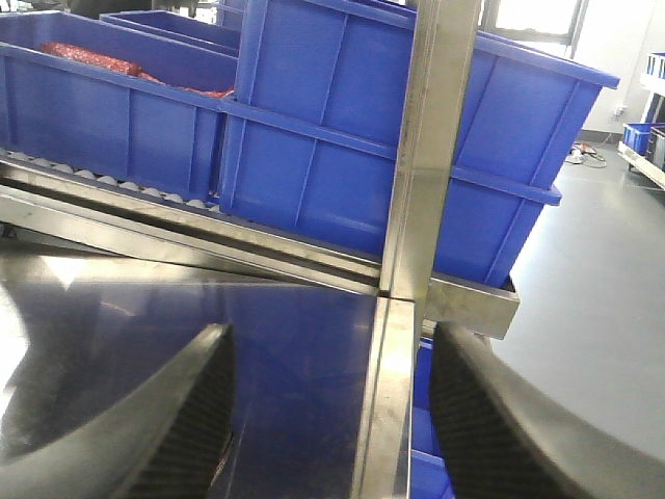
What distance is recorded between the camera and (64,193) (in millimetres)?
743

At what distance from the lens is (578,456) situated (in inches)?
2.71

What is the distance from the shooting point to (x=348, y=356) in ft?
1.877

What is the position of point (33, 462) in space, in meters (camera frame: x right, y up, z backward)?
(-0.037, -0.028, -0.063)

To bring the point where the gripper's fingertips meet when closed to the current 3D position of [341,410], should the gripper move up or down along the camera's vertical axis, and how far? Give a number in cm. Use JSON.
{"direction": "down", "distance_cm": 13.9}

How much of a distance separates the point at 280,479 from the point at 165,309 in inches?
10.86

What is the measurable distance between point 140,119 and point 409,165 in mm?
420

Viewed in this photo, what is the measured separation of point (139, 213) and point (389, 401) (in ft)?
1.458

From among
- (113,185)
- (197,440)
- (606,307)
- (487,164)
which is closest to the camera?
(197,440)

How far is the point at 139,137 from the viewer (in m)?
0.786

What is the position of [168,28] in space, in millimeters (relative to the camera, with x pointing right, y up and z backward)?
(-384, 481, -1215)

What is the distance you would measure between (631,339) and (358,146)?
6.319 feet

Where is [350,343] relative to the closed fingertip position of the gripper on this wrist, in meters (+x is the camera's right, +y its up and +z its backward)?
(0.021, -0.097, -0.471)

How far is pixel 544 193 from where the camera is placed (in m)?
0.689

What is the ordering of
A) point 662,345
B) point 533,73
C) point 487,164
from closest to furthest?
point 533,73 → point 487,164 → point 662,345

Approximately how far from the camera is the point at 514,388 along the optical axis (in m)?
0.090

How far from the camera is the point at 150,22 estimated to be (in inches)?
46.20

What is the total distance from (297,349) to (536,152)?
402 millimetres

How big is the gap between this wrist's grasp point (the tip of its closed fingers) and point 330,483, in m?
0.341

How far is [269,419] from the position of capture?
46.6 centimetres

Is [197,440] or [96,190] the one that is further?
[96,190]

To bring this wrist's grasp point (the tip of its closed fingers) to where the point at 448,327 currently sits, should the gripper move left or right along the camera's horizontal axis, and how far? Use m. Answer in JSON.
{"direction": "right", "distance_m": 0.025}

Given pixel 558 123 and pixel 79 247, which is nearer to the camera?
pixel 558 123

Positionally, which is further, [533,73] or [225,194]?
[225,194]

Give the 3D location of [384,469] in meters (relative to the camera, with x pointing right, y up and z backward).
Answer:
(0.045, -0.201, -0.439)

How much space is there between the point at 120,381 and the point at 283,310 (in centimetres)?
19.6

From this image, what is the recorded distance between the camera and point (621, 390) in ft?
5.947
